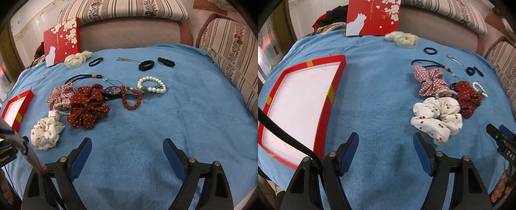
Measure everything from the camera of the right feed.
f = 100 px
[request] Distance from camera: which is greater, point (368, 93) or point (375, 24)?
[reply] Point (375, 24)
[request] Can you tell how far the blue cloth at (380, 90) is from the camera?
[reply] Roughly 18.9 cm
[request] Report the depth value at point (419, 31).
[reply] Roughly 38.4 cm
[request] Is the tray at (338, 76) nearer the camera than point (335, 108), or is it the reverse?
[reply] Point (335, 108)
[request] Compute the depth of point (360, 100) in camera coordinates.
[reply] Roughly 17.6 cm
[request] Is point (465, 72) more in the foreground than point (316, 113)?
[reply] Nope
